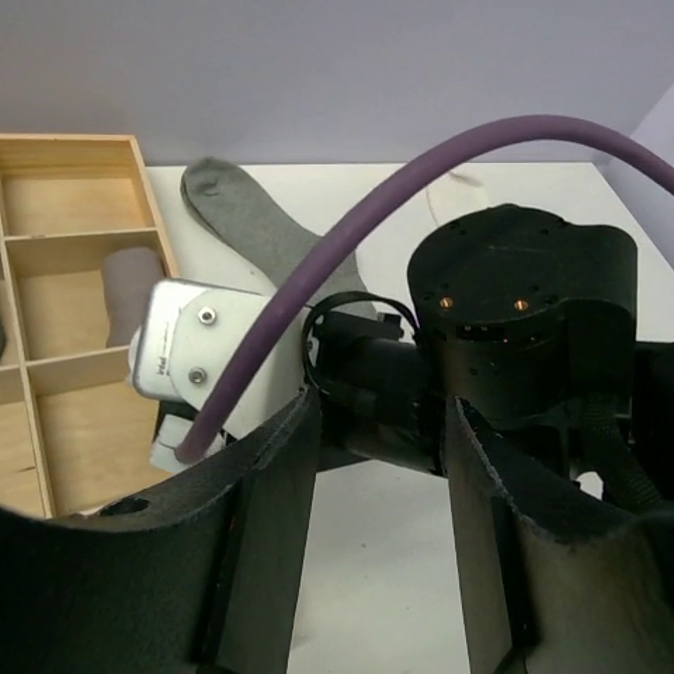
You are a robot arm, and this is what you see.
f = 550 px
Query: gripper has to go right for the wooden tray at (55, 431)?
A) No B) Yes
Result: A
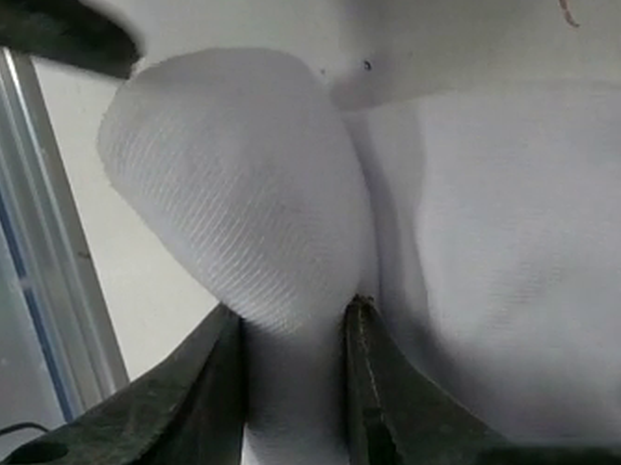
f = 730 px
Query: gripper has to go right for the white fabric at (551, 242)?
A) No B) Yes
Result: B
